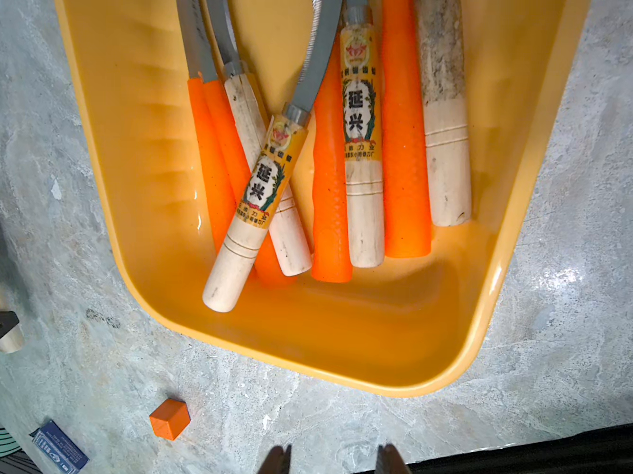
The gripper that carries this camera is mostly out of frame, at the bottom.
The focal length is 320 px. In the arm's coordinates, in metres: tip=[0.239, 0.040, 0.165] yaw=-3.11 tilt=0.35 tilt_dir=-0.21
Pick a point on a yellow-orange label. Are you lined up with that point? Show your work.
Yellow-orange label: at (361, 69)
Spot straight below the gripper: (400, 273)
Error right in the picture ≈ -0.029 m
Error up in the picture ≈ 0.118 m
Picture right, in the arm's axes = (cos(yaw), sin(yaw)) = (cos(-3.11), sin(-3.11)) = (-1.000, -0.032)
Picture up, in the arm's axes = (-sin(yaw), cos(yaw)) = (0.032, -1.000)
Move = error right × picture right + error up × picture up = -0.029 × (-1.000, -0.032) + 0.118 × (0.032, -1.000) = (0.033, -0.117) m
Goal = tip + move = (0.239, 0.040) + (0.033, -0.117) = (0.272, -0.077) m
Length of the move = √(0.033² + (-0.117)²) = 0.122 m
Lined up (within 0.02 m)? 0.122 ≥ 0.02, so no
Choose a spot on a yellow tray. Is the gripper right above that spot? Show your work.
Yellow tray: at (386, 334)
Spot straight below the gripper: (400, 273)
Error right in the picture ≈ -0.003 m
Error up in the picture ≈ -0.032 m
Picture right, in the arm's axes = (cos(yaw), sin(yaw)) = (cos(-3.11), sin(-3.11)) = (-1.000, -0.032)
Picture up, in the arm's axes = (-sin(yaw), cos(yaw)) = (0.032, -1.000)
Move = error right × picture right + error up × picture up = -0.003 × (-1.000, -0.032) + (-0.032) × (0.032, -1.000) = (0.002, 0.032) m
Goal = tip + move = (0.239, 0.040) + (0.002, 0.032) = (0.241, 0.072) m
Length of the move = √(0.002² + 0.032²) = 0.032 m
Lined up (within 0.02 m)? 0.032 ≥ 0.02, so no
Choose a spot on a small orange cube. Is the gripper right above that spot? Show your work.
Small orange cube: at (171, 419)
Spot straight below the gripper: (400, 273)
Error right in the picture ≈ -0.242 m
Error up in the picture ≈ -0.195 m
Picture right, in the arm's axes = (cos(yaw), sin(yaw)) = (cos(-3.11), sin(-3.11)) = (-1.000, -0.032)
Picture up, in the arm's axes = (-sin(yaw), cos(yaw)) = (0.032, -1.000)
Move = error right × picture right + error up × picture up = -0.242 × (-1.000, -0.032) + (-0.195) × (0.032, -1.000) = (0.236, 0.203) m
Goal = tip + move = (0.239, 0.040) + (0.236, 0.203) = (0.475, 0.243) m
Length of the move = √(0.236² + 0.203²) = 0.311 m
Lined up (within 0.02 m)? 0.311 ≥ 0.02, so no
